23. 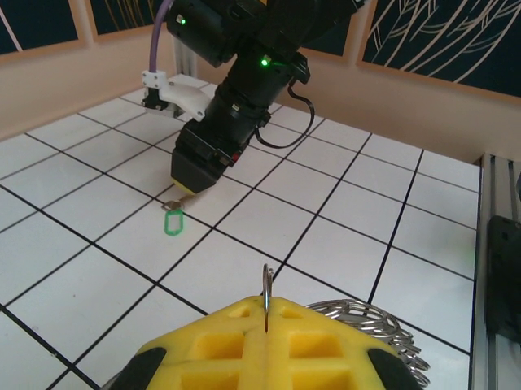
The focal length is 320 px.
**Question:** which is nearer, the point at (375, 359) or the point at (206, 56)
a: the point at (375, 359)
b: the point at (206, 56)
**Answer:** a: the point at (375, 359)

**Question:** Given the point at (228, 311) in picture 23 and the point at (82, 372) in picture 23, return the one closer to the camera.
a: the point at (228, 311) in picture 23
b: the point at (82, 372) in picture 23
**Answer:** a: the point at (228, 311) in picture 23

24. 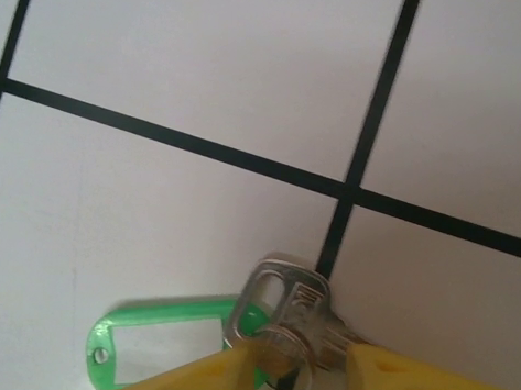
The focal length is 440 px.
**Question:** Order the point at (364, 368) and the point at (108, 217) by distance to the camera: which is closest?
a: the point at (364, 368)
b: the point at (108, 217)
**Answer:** a: the point at (364, 368)

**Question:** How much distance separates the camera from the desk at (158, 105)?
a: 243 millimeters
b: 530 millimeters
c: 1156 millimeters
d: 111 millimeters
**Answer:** d: 111 millimeters

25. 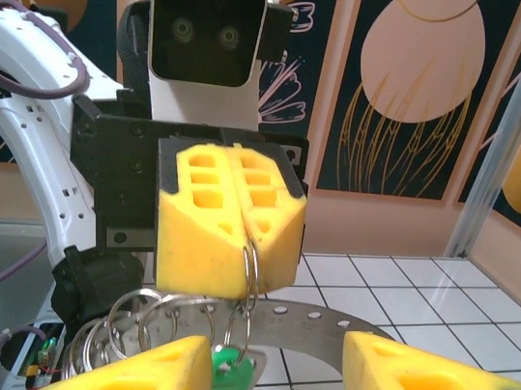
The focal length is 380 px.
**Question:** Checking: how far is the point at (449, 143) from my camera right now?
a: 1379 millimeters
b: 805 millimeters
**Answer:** b: 805 millimeters

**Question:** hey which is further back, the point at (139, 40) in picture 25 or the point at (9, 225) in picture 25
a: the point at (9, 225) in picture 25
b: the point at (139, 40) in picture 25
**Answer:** a: the point at (9, 225) in picture 25

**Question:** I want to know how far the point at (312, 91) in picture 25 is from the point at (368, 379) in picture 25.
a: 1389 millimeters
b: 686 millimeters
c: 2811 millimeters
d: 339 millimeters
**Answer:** b: 686 millimeters

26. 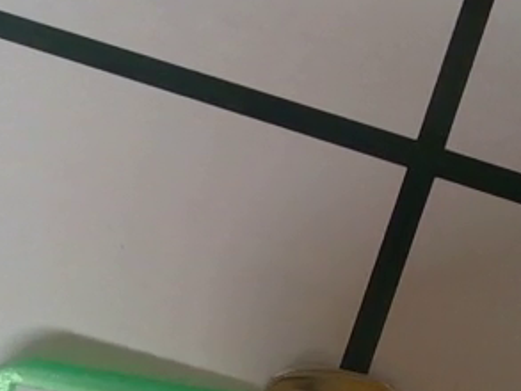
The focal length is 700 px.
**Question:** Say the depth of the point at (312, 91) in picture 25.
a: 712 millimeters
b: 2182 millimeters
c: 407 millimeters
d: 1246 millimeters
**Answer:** a: 712 millimeters

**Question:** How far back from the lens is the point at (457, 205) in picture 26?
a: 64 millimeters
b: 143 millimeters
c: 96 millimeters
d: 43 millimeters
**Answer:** c: 96 millimeters

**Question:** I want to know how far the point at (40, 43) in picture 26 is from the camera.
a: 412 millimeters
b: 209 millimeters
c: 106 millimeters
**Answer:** c: 106 millimeters

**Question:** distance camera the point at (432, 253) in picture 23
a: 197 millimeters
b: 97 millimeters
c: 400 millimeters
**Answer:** c: 400 millimeters

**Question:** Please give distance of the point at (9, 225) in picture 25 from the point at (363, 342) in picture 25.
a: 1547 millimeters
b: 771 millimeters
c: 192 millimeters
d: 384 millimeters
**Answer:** b: 771 millimeters

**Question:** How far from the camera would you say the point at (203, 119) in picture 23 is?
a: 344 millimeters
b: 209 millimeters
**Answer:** a: 344 millimeters

